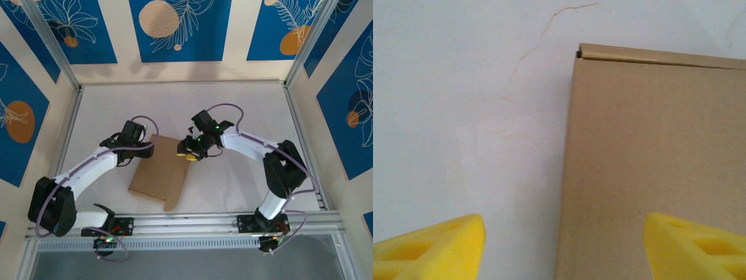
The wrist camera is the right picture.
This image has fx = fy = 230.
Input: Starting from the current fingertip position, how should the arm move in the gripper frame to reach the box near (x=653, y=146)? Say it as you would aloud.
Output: six centimetres to the right, one centimetre up, six centimetres forward
